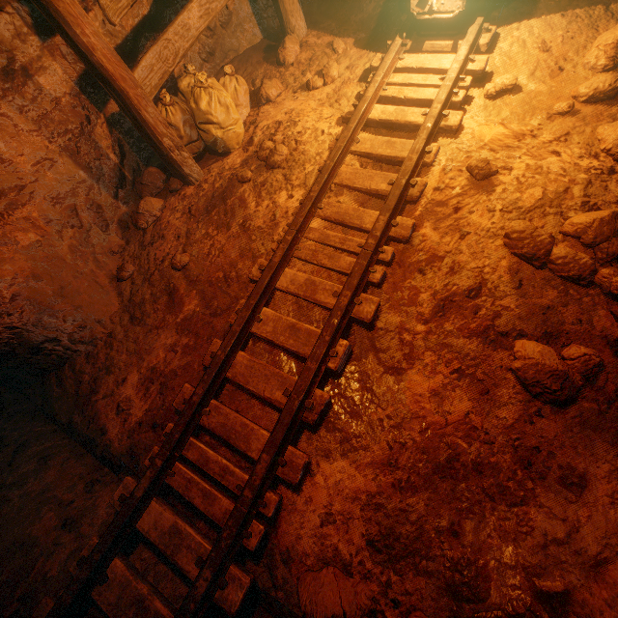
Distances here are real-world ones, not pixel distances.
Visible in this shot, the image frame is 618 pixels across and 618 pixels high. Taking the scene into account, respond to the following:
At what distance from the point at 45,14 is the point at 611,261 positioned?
14.1ft

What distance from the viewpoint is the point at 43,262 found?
2.78m

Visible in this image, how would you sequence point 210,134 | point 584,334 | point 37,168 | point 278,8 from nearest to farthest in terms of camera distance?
point 584,334 → point 37,168 → point 210,134 → point 278,8

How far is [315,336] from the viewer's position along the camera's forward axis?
94.7 inches

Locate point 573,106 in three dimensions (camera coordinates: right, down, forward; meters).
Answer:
(2.28, -1.75, 2.67)

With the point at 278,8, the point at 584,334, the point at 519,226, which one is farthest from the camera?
the point at 278,8

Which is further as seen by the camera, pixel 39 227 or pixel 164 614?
pixel 39 227

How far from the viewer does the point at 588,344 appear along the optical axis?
195 cm

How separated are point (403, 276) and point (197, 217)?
2.31 meters

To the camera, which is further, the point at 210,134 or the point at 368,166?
the point at 210,134

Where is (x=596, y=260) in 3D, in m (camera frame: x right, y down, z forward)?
(1.90, -0.32, 2.05)

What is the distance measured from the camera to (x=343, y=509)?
198 cm

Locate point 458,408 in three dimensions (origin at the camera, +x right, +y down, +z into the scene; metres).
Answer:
(1.00, 0.67, 2.07)

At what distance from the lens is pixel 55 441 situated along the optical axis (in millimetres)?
2830

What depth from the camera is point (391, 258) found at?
255 cm

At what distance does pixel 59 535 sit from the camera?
2.30 metres

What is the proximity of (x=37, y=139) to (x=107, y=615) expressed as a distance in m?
3.73

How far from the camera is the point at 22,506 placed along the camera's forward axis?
242 centimetres

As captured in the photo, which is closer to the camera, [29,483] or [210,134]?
[29,483]

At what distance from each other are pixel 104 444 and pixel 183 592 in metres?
1.34

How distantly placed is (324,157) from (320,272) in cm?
130

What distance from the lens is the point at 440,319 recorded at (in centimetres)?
229

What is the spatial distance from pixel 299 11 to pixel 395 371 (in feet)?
15.5
